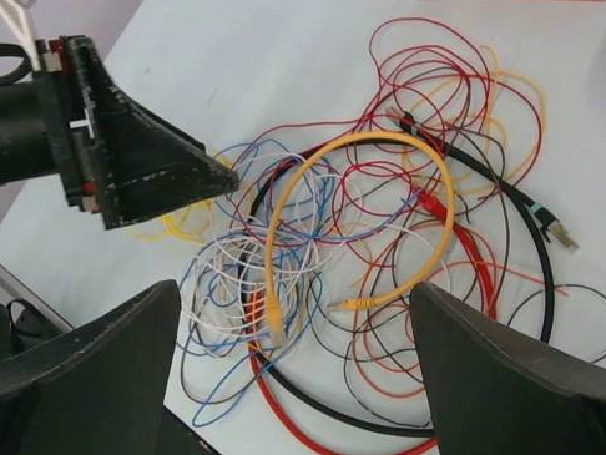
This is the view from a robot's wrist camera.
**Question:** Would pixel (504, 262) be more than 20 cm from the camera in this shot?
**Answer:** yes

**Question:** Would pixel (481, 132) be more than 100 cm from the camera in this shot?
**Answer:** no

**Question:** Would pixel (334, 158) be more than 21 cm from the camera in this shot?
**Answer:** yes

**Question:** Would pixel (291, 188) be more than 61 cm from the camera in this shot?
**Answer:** no

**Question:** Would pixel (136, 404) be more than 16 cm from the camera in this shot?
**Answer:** no

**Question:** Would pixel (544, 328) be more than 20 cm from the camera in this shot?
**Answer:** yes

